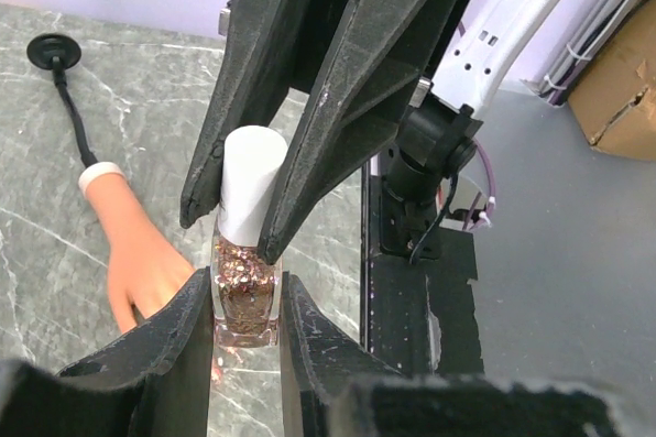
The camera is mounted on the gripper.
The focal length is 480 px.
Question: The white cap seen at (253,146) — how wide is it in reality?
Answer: around 12 millimeters

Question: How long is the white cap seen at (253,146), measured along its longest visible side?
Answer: around 30 millimeters

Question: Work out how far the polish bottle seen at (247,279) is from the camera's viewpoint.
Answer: around 128 millimeters

